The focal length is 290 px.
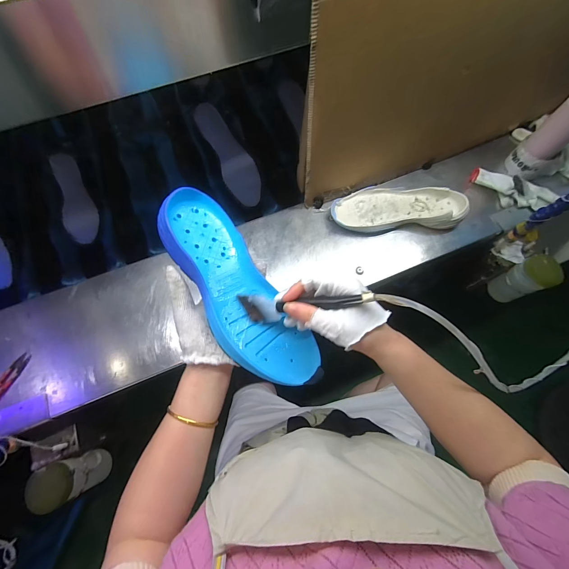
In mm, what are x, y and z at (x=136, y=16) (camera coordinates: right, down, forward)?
(-248, -451, 483)

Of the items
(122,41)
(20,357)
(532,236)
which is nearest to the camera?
(122,41)

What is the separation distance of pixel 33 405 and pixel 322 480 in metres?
0.569

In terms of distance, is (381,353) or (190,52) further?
(190,52)

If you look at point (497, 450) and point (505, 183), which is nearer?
point (497, 450)

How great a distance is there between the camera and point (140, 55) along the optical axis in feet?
1.714

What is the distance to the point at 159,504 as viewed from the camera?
303 mm

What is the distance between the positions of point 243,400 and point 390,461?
478 mm

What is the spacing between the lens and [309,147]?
1.621 ft

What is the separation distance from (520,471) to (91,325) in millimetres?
680

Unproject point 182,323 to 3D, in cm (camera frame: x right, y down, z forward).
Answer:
(-12.0, 4.6, 34.0)

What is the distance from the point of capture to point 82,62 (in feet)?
2.005

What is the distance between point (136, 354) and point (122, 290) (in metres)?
0.137

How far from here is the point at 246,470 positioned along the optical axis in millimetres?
275

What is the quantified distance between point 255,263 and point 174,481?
0.266 m

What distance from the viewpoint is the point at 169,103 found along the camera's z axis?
2.718 ft

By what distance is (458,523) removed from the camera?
0.673ft

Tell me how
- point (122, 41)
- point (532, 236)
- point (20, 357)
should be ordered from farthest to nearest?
1. point (532, 236)
2. point (20, 357)
3. point (122, 41)

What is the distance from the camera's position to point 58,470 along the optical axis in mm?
531

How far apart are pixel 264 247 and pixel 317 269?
12.4 cm

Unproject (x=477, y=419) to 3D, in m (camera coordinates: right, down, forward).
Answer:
(0.198, 0.139, 0.295)

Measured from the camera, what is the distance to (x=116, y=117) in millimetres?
813

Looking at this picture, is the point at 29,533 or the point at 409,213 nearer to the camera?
the point at 409,213
